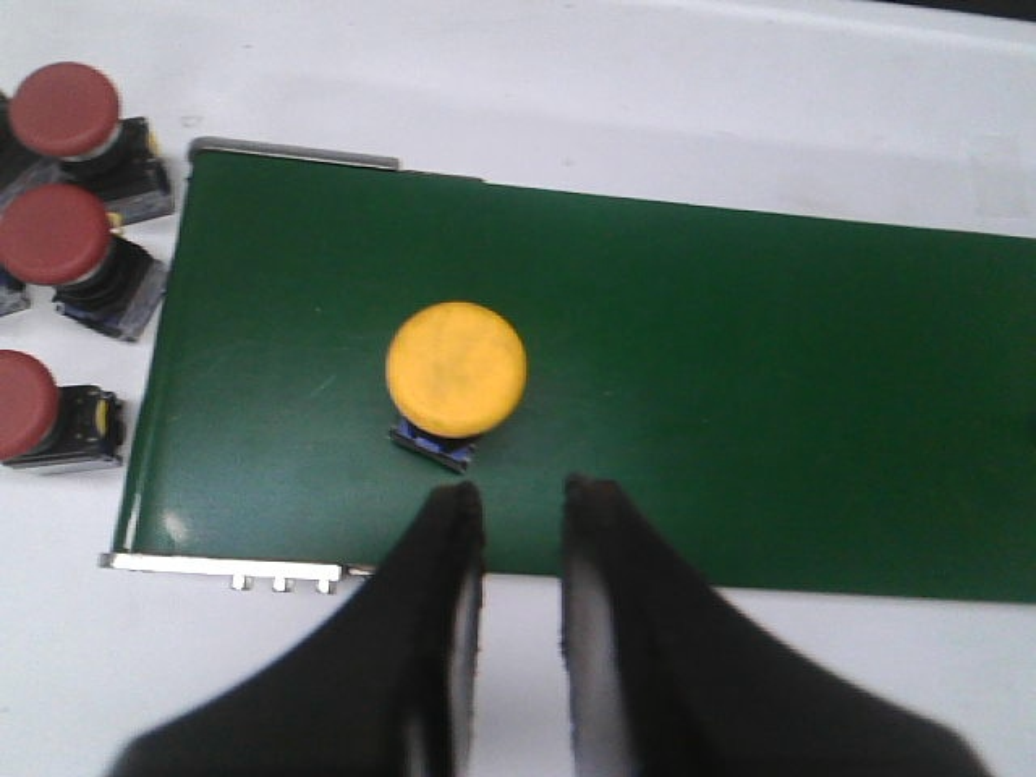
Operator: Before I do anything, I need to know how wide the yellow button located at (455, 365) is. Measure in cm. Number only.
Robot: 4.2
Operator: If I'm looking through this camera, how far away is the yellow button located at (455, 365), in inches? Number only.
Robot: 9.3
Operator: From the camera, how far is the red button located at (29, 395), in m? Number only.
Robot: 0.265
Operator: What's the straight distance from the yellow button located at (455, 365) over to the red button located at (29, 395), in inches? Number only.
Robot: 5.8
